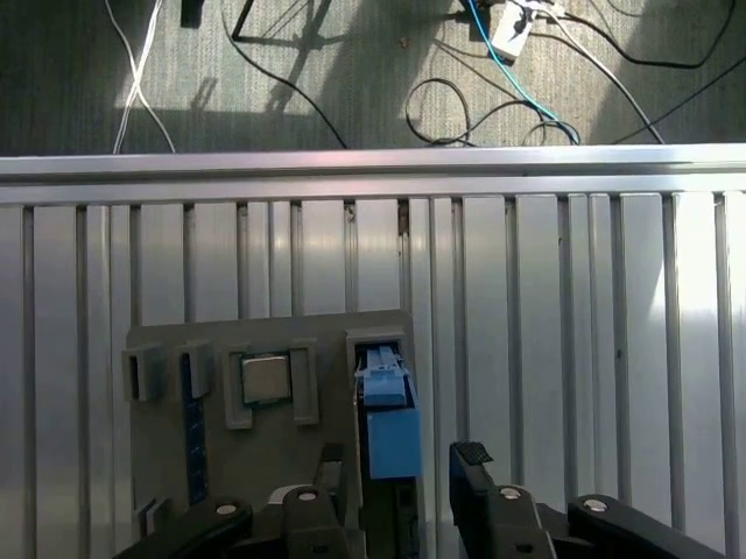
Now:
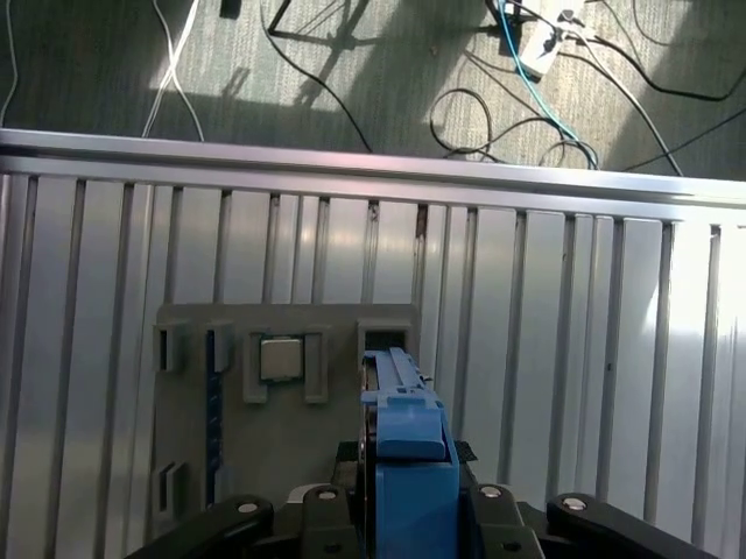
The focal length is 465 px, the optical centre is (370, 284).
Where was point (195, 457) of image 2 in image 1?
[178, 493]
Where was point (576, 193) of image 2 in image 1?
[566, 172]
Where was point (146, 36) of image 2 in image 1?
[106, 54]
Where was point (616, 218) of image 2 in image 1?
[611, 194]
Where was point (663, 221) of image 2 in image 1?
[662, 194]
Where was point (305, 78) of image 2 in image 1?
[275, 82]
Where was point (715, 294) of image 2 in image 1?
[724, 265]
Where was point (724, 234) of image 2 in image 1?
[728, 201]
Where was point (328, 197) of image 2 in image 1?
[299, 201]
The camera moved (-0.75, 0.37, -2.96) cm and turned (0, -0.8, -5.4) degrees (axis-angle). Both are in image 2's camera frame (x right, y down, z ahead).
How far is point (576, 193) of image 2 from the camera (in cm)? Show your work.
In image 1: (566, 172)
Lens distortion: small
With the camera's turn undone = (566, 172) rotated by (0, 0.8, 5.4) degrees = (583, 191)
Parallax in x = 583 - 576 = 7 px, too small to triangulate
Estimated depth ≈ 37.7 cm
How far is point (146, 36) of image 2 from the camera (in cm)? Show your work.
In image 1: (106, 54)
Lens distortion: small
With the camera's turn undone = (106, 54) rotated by (0, 0.8, 5.4) degrees = (137, 32)
Parallax in x = 137 - 146 = -9 px, too small to triangulate
Estimated depth ≈ 123.3 cm
